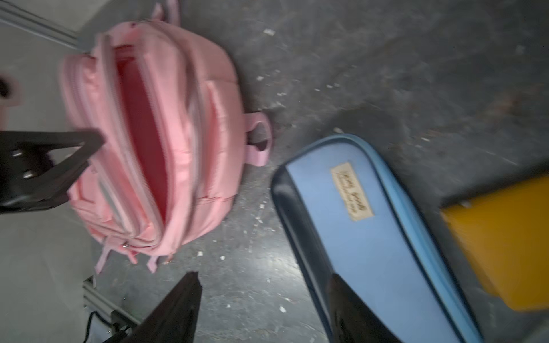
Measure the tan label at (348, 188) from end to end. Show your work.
Physical size ≈ 5.3 cm
Endpoints: (338, 165), (363, 219)
Size in the image = √((363 − 338)² + (219 − 165)²) = 60 px
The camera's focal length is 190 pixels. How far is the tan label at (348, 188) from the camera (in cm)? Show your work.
Depth = focal length × physical size / size in the image = 190 × 5.3 / 60 = 16.8 cm
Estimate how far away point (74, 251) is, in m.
0.614
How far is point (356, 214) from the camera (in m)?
0.182
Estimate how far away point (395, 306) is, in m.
0.175
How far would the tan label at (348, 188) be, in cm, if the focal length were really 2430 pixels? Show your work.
Depth = focal length × physical size / size in the image = 2430 × 5.3 / 60 = 214.7 cm
